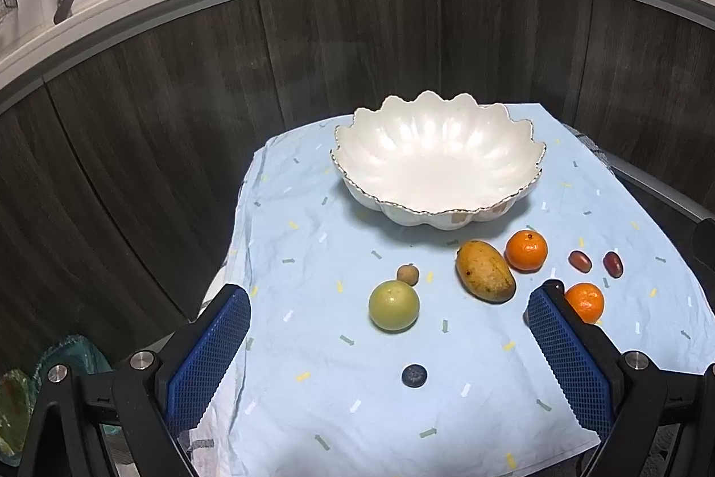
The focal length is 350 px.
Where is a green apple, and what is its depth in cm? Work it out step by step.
Position in the image: (394, 301)
Endpoints: (368, 305), (418, 305)
Apparent span = 418 − 368 = 50 px
Physical span ≈ 4.5 cm
Depth = focal length × physical span ÷ apparent span = 350 × 4.5 ÷ 50 = 31.5 cm
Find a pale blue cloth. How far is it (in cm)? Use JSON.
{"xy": [489, 417], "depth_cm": 23.5}
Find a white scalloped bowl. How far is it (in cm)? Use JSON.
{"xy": [432, 160], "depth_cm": 51.9}
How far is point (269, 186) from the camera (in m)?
0.490
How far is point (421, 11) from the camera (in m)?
0.743
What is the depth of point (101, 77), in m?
0.390
